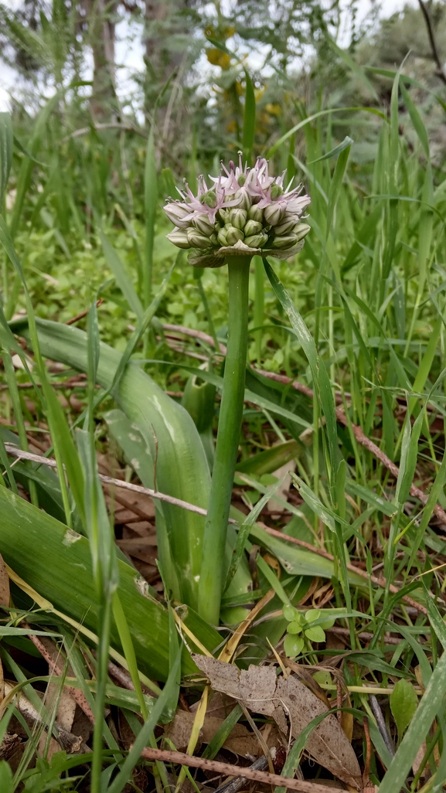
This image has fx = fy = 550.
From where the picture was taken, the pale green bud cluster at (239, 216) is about 189 mm away.
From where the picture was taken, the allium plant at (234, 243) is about 188 mm away.
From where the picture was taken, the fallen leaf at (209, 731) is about 204 mm away.
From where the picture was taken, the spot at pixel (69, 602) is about 203 mm away.
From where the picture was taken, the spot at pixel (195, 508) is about 238 mm away.
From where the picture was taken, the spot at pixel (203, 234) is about 198 mm away.
